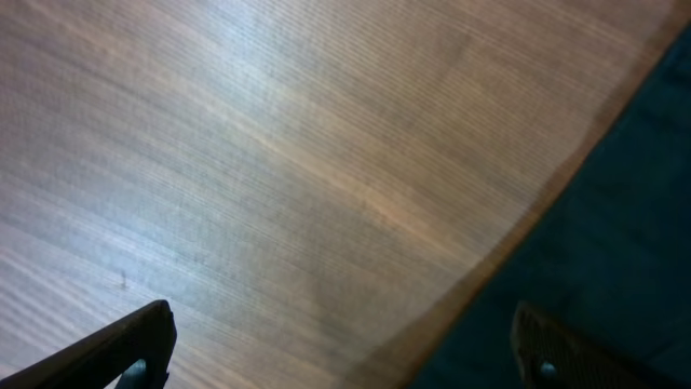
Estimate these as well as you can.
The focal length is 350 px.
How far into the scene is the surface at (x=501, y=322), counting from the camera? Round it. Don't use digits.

Nineteen centimetres.

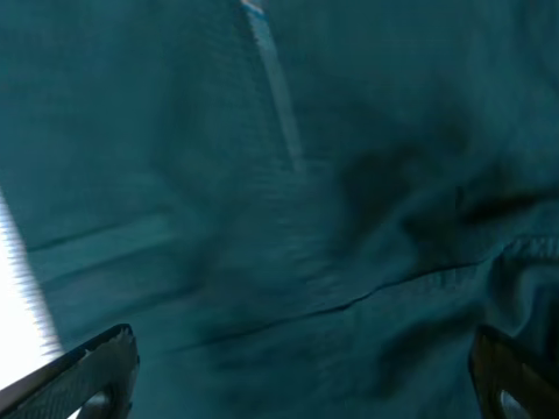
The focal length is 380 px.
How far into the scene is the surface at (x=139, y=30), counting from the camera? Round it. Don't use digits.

Thirteen centimetres.

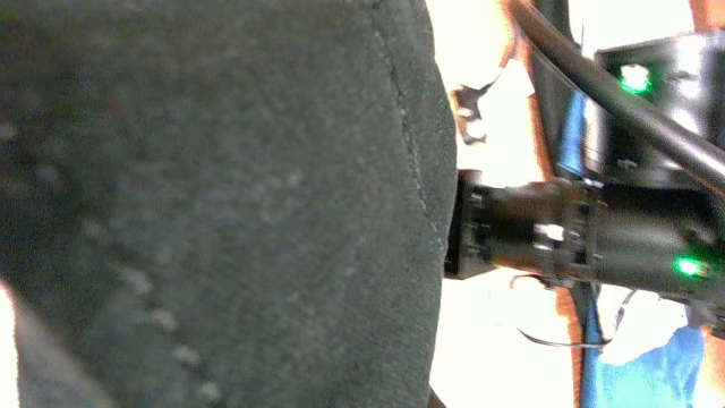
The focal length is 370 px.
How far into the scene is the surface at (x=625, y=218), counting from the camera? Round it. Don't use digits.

Seventeen centimetres.

